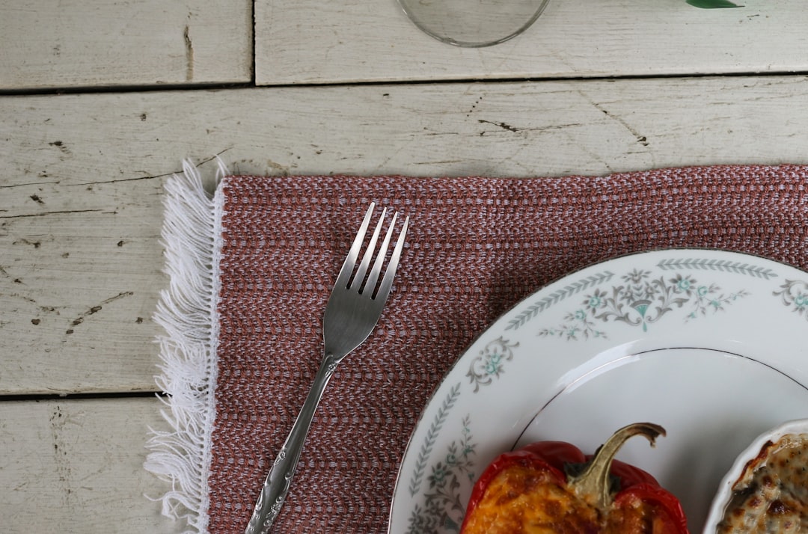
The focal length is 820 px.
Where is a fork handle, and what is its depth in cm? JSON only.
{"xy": [289, 454], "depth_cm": 36.9}
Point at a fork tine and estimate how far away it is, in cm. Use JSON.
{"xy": [354, 250], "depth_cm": 37.8}
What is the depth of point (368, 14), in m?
0.399
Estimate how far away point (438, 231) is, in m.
0.385
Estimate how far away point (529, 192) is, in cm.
38.5
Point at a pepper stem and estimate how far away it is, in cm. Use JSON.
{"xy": [604, 464], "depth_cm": 32.7}
